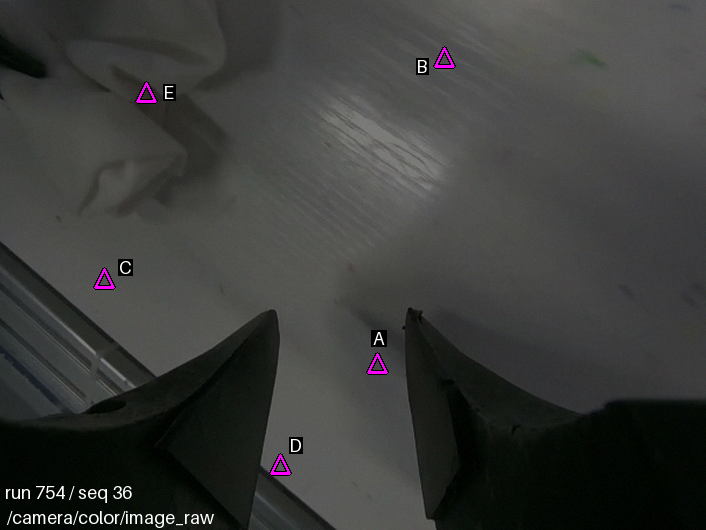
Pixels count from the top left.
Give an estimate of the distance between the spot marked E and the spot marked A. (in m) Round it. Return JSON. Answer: {"answer_m": 0.13}
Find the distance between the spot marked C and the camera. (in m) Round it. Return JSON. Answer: {"answer_m": 0.23}
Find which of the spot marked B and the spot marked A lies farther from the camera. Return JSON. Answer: {"answer": "spot marked A"}
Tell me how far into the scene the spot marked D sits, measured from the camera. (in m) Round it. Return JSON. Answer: {"answer_m": 0.22}
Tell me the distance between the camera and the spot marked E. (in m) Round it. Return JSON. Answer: {"answer_m": 0.17}
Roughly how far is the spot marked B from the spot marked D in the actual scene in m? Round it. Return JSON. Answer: {"answer_m": 0.19}
